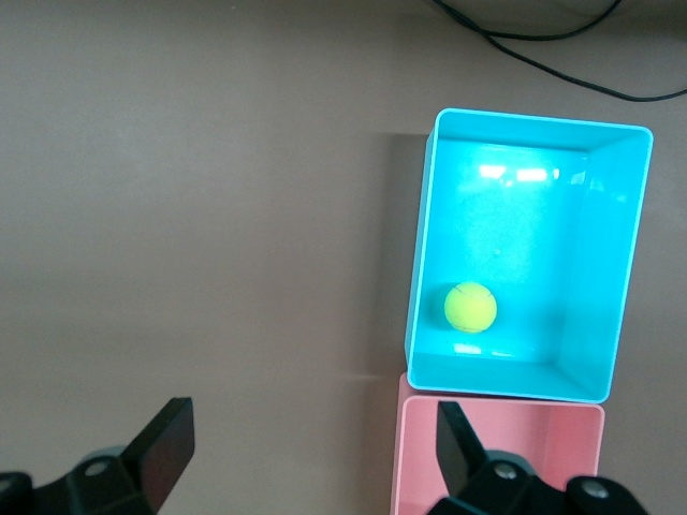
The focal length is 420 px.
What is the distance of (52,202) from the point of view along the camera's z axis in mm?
559

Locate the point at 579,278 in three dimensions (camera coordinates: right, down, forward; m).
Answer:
(0.312, 0.026, 0.552)

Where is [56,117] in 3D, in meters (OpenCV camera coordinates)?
(-0.385, -0.188, 0.546)

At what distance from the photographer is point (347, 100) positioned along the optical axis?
54.3cm

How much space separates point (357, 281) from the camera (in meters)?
0.57

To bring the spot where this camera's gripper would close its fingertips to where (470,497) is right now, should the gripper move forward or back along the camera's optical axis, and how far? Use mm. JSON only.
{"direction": "back", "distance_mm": 69}

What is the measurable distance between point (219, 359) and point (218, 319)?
59 mm

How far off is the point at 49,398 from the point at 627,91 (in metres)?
0.90

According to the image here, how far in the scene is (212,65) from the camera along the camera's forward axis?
1.765ft

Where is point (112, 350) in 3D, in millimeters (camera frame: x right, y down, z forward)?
(-331, 129, 582)

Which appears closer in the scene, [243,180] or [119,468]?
[119,468]

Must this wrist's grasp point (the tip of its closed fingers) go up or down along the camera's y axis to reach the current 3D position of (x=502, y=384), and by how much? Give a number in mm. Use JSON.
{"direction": "down", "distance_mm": 91}

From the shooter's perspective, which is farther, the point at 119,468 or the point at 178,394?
the point at 178,394

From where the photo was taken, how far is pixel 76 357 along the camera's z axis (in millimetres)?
584

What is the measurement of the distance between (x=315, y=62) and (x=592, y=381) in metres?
0.53

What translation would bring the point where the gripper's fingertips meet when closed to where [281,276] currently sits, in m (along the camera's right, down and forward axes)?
(-0.077, -0.036, 0.406)

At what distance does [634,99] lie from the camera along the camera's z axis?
53.9 centimetres

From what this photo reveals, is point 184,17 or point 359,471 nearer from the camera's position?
point 184,17

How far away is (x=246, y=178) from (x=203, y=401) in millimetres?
321

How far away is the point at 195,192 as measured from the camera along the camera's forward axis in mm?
557

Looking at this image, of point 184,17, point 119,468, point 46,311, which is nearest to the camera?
point 119,468

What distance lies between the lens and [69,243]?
0.56m

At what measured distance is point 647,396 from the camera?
586 millimetres

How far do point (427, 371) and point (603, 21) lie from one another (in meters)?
0.50

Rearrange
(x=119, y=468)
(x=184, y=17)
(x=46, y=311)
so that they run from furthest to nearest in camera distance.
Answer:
(x=46, y=311), (x=184, y=17), (x=119, y=468)

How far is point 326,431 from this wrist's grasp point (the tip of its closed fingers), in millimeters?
471

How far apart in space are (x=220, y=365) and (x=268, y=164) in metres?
0.29
